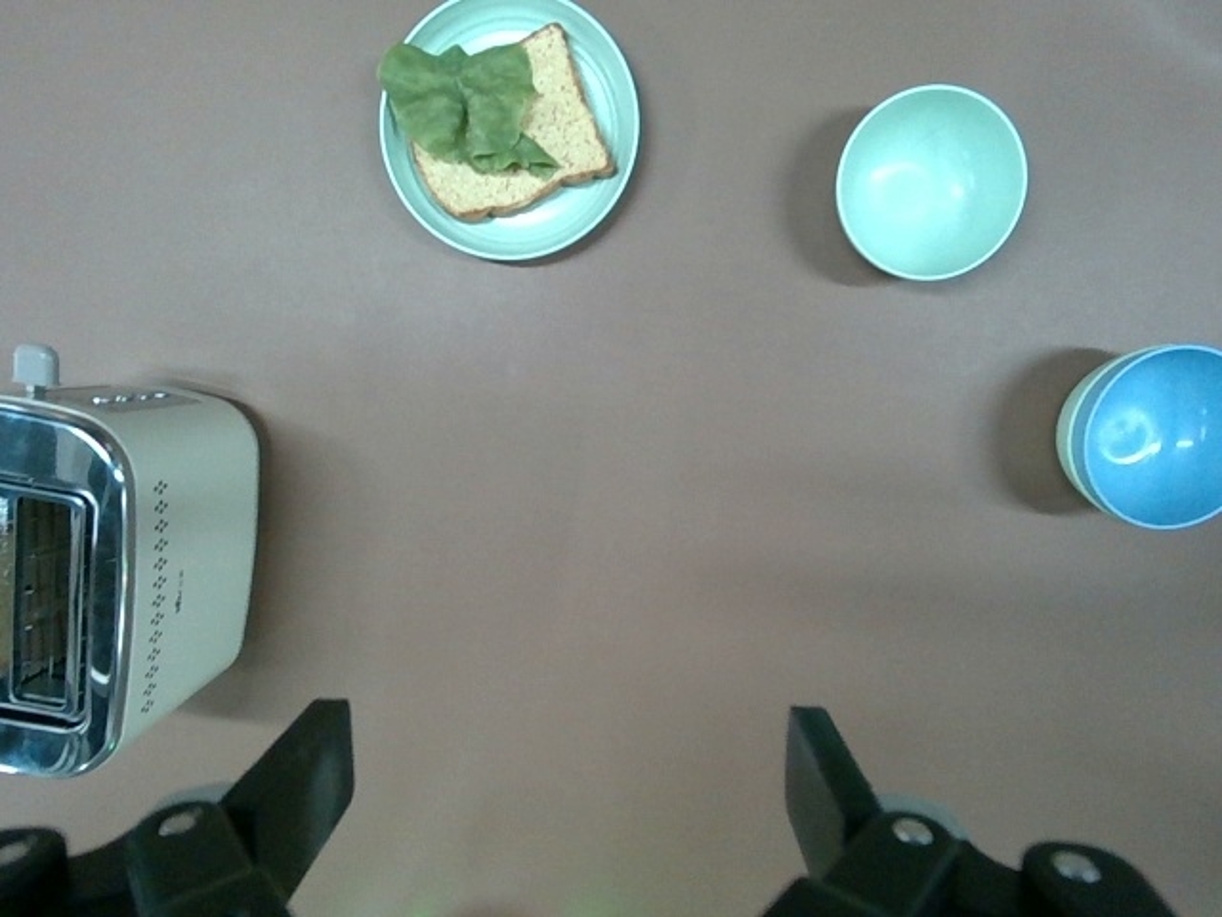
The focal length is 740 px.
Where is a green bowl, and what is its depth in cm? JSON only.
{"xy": [930, 180], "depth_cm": 57.2}
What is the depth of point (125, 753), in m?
0.682
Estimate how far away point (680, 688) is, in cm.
64.8
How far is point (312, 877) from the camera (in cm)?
69.4
